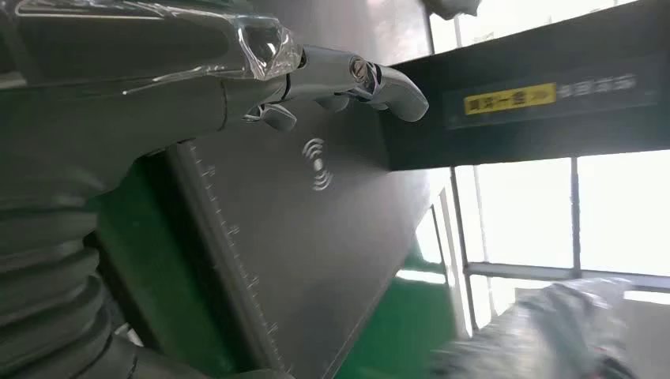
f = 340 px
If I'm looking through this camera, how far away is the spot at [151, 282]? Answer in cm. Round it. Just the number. 21
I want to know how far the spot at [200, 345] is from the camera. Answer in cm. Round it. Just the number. 23
